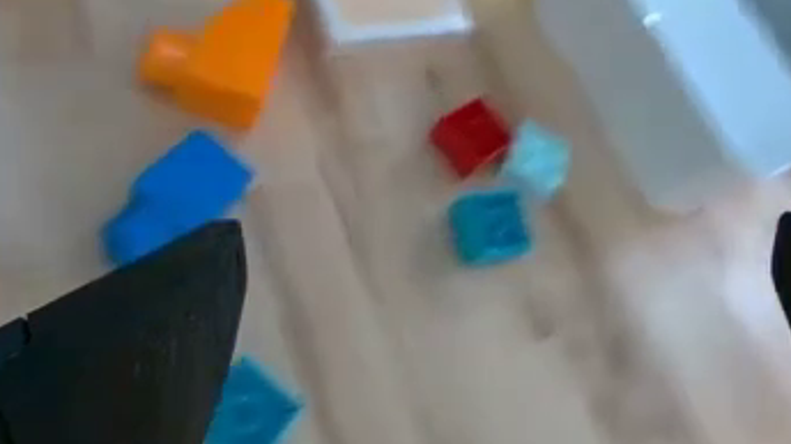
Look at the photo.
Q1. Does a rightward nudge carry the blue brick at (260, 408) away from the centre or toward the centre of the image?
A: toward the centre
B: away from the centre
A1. A

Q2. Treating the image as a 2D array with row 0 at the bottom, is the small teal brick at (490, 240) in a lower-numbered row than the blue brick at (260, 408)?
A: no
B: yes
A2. A

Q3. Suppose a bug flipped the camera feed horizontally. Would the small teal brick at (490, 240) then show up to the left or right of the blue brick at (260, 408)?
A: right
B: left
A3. B

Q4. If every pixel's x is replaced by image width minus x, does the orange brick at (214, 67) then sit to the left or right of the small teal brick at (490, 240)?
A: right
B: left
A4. A

